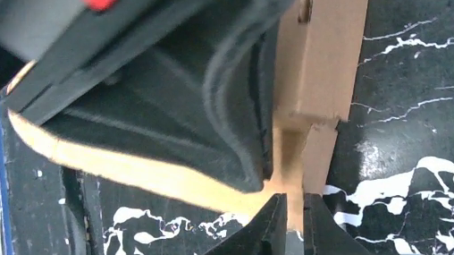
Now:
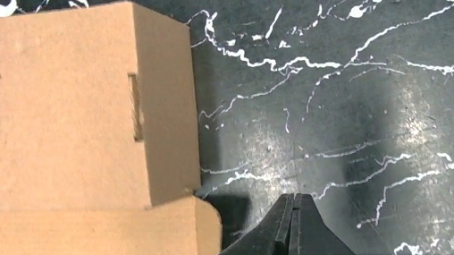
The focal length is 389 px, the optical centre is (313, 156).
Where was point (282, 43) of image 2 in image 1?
out of view
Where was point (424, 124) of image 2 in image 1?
out of view
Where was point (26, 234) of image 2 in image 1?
hidden
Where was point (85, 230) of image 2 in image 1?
hidden
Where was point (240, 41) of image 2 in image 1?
out of view
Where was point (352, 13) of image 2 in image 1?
out of view
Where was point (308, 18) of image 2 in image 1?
out of view
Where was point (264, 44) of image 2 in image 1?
out of view
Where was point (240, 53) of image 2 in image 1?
out of view
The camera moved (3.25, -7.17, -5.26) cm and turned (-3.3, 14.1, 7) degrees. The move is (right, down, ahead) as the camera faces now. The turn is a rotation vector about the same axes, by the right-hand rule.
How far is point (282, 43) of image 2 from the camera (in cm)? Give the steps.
In image 1: out of view, so can't triangulate
Depth by eye ≈ 20.9 cm
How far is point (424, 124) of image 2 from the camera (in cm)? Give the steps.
In image 1: out of view, so can't triangulate
Depth by eye ≈ 20.2 cm
